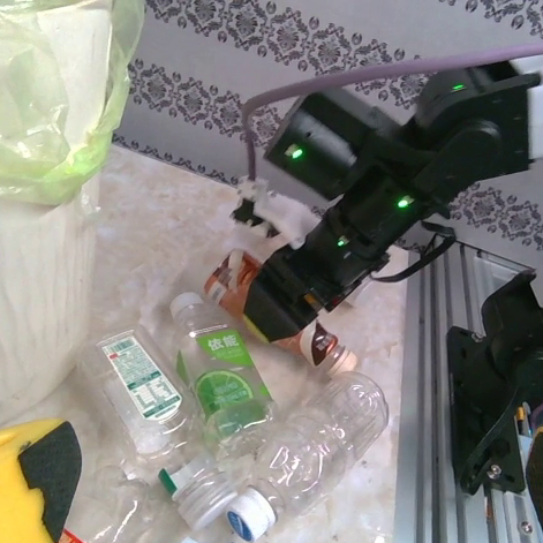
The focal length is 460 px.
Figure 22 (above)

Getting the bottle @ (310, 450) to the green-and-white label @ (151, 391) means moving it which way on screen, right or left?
left
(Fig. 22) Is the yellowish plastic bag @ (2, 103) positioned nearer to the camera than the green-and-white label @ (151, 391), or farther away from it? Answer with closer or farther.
closer
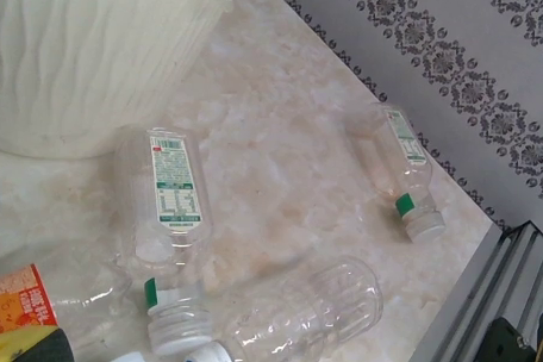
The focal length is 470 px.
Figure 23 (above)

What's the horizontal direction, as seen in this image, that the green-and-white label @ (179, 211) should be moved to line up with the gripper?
right
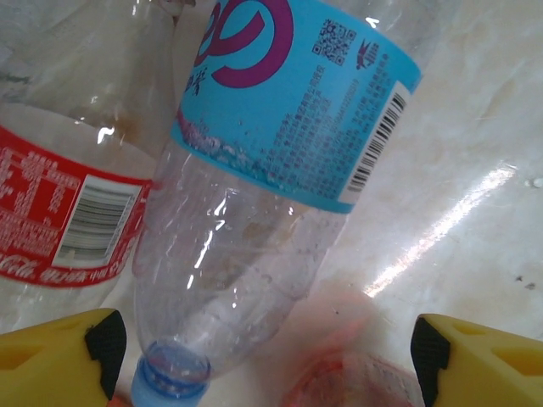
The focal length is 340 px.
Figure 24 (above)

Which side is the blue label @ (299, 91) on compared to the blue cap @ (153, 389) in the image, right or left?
right
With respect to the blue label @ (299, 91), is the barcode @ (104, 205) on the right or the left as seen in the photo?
left
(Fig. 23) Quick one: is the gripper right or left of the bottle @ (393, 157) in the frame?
left
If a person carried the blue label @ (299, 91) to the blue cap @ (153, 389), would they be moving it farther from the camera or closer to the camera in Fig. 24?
farther
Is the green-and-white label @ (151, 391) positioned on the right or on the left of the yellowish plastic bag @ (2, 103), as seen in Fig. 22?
right
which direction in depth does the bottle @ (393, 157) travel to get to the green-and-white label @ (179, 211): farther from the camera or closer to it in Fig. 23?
closer
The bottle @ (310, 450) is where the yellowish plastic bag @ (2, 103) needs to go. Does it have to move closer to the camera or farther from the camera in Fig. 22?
farther
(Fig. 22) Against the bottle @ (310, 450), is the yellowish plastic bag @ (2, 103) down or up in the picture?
up
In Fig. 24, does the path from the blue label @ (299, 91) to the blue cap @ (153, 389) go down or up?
down
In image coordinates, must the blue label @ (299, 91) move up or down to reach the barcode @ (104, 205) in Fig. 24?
down
